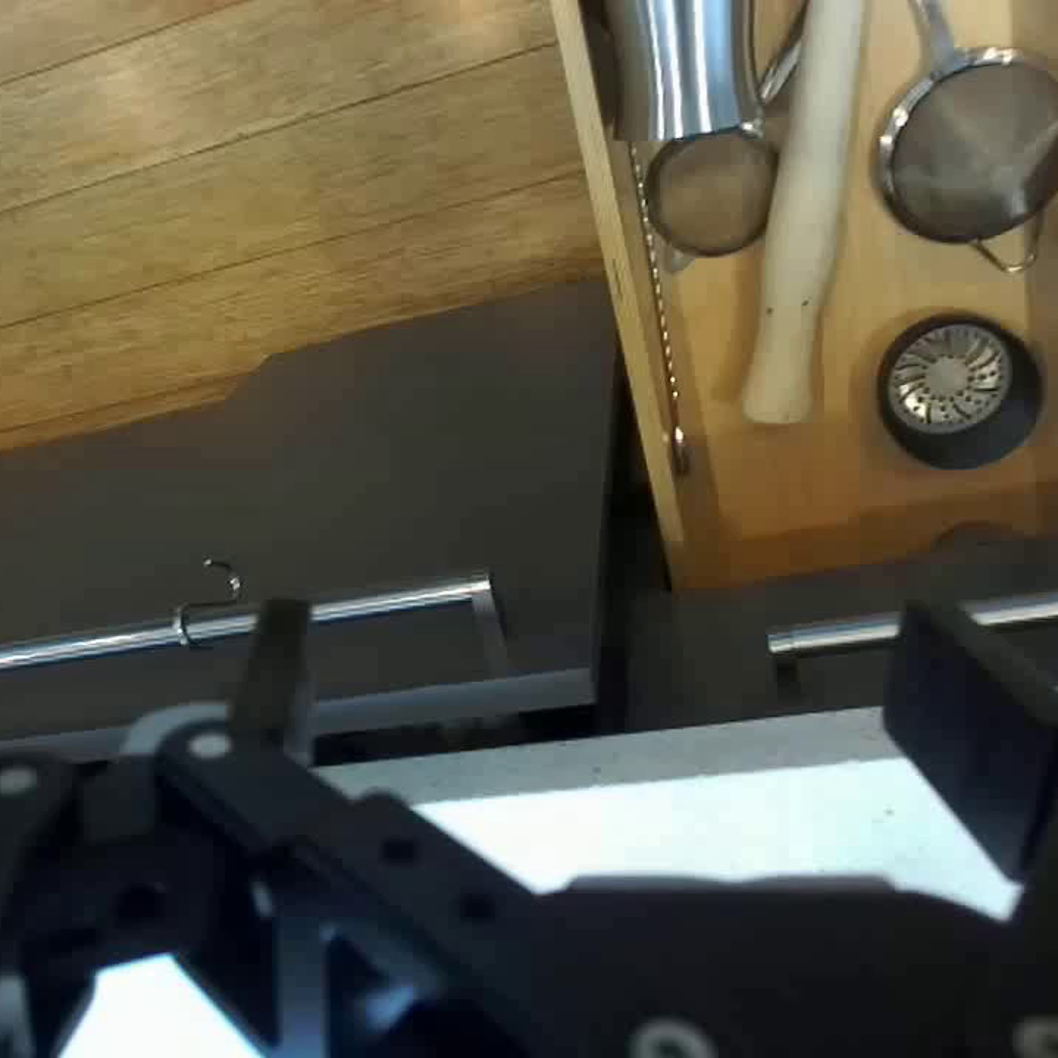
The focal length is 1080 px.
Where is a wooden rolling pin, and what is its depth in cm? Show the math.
Position in the image: (810, 219)
Opposite edges: (772, 205), (843, 216)
Apparent size = sqrt((843 - 772)^2 + (216 - 205)^2) = 72 px
True size: about 3.8 cm
Distance from the camera = focal length * true size / apparent size = 1080 * 3.8 / 72 = 57.0 cm
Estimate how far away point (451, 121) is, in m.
1.02
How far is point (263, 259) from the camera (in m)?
1.11
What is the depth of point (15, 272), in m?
1.16
